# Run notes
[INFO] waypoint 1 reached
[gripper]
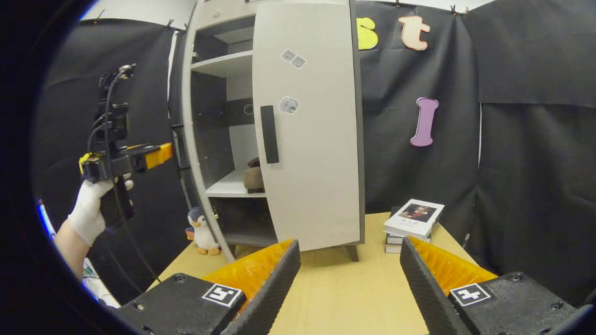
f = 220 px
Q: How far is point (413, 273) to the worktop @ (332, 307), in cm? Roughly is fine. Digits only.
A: 54
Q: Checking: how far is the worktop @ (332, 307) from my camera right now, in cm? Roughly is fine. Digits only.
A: 48
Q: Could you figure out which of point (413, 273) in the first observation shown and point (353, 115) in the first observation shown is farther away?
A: point (353, 115) in the first observation shown
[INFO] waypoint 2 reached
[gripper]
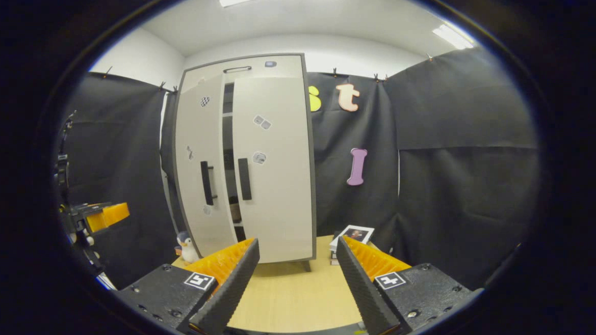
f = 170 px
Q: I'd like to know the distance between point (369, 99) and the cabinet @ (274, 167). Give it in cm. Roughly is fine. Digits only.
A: 108
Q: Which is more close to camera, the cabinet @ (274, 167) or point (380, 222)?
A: cabinet @ (274, 167)
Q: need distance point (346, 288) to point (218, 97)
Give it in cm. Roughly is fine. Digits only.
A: 90
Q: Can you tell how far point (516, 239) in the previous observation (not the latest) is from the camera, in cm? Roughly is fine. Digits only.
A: 58
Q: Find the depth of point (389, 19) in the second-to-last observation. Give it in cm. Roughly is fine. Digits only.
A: 84
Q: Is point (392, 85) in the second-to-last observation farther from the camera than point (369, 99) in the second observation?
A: No.
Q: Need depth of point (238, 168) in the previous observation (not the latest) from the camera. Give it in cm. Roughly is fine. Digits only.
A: 91
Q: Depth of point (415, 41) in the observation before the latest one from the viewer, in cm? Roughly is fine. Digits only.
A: 84
